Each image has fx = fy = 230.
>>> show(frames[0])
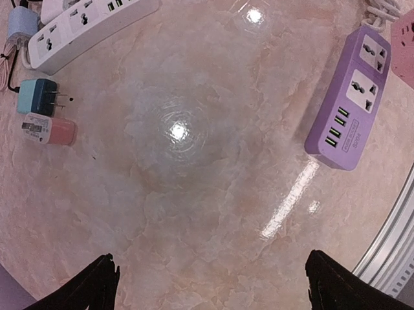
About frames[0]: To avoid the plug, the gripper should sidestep right.
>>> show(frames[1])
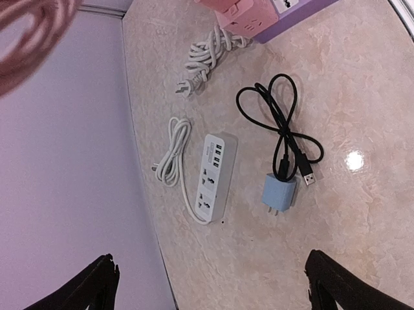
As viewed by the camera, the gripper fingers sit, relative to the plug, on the left.
